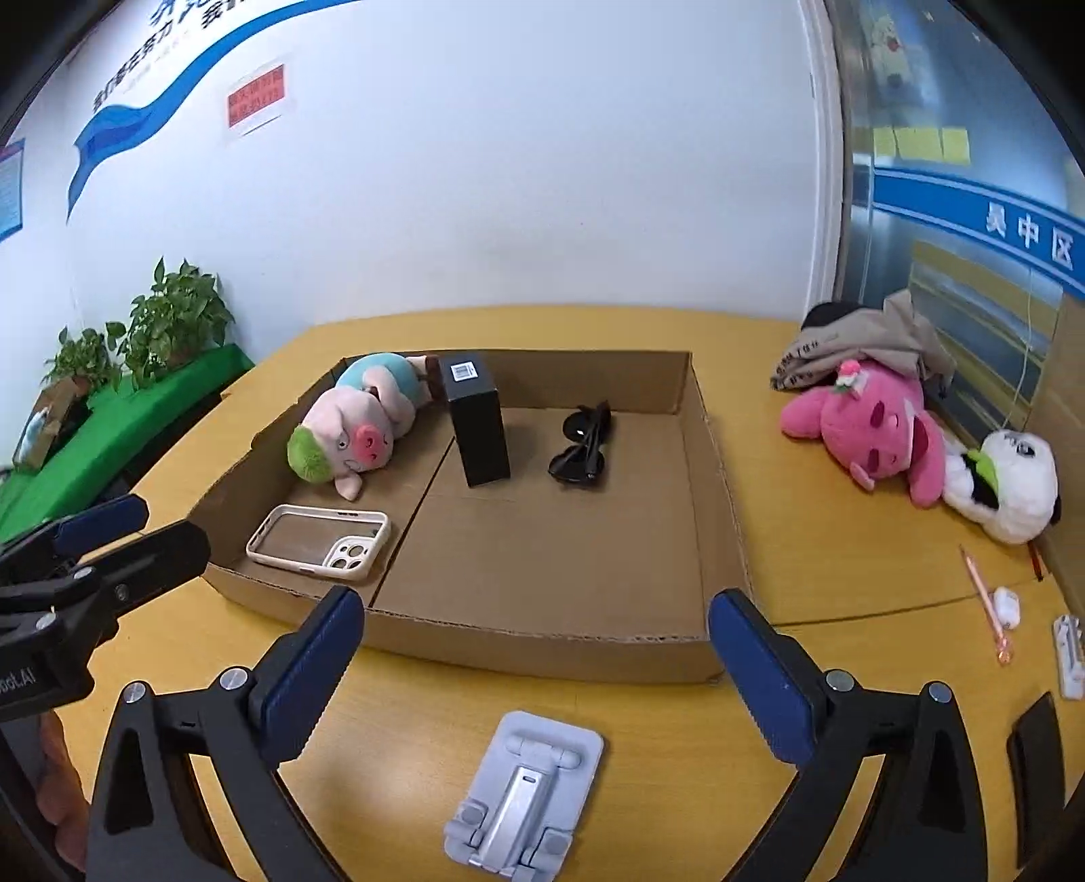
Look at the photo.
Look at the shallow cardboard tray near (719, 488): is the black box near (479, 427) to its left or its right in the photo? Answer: left
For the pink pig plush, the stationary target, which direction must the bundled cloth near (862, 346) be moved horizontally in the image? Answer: left
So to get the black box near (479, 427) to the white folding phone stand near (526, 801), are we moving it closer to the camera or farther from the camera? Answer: closer
